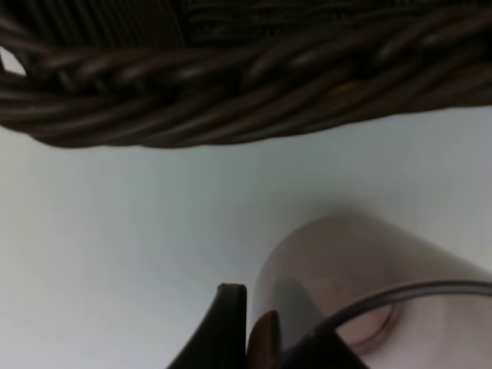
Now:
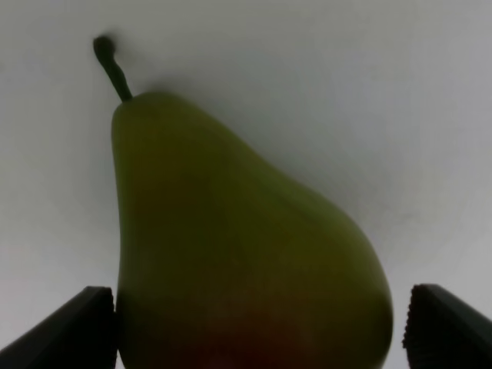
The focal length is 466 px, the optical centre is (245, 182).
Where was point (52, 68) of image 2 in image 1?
out of view
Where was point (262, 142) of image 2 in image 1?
out of view
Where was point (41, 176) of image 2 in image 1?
out of view
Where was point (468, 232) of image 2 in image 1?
out of view
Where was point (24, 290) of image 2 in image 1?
out of view
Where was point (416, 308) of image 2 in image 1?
out of view
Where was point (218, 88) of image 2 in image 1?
out of view
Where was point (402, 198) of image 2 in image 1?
out of view
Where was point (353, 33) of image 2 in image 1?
out of view
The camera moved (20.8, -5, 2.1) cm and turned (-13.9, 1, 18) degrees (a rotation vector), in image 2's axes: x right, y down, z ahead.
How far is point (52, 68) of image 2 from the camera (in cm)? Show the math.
Same point in image 1: out of view, so can't triangulate
Estimated depth ≈ 13.9 cm
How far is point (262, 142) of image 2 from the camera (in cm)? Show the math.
Same point in image 1: out of view, so can't triangulate
Estimated depth ≈ 14.6 cm
